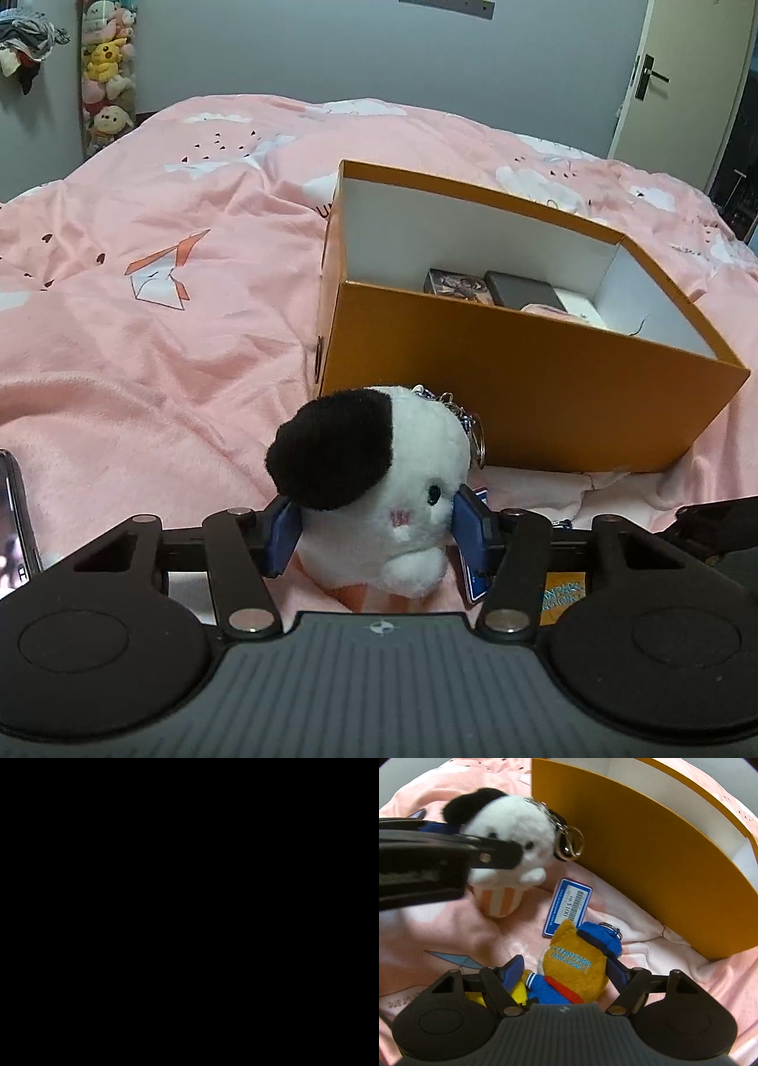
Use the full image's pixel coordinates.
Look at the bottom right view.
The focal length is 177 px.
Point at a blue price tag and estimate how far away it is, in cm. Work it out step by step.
Pixel: (568, 906)
Edge pixels: (551, 905), (584, 915)
Size in pixels = sqrt((584 - 551)^2 + (915 - 905)^2) = 34 px
True size: about 3.3 cm
Depth = focal length * true size / size in pixels = 177 * 3.3 / 34 = 17.2 cm
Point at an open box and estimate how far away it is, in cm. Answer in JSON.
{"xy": [651, 857], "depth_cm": 13.2}
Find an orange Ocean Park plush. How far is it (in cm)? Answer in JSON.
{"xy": [576, 968], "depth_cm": 13.0}
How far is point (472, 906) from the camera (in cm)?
15.2
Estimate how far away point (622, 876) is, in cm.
17.3
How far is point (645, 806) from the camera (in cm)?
10.1
